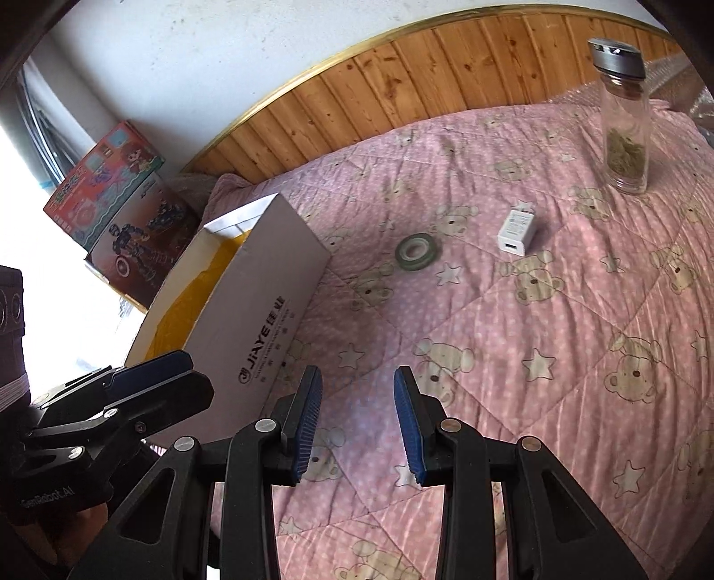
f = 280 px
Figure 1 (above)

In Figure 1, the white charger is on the right.
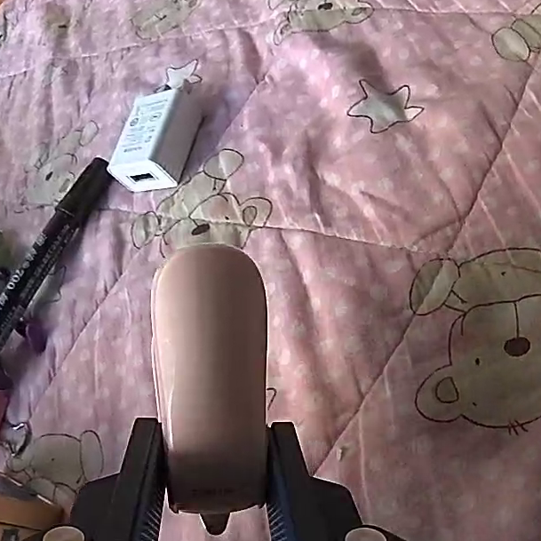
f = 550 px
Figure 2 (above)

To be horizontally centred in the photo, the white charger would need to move right.
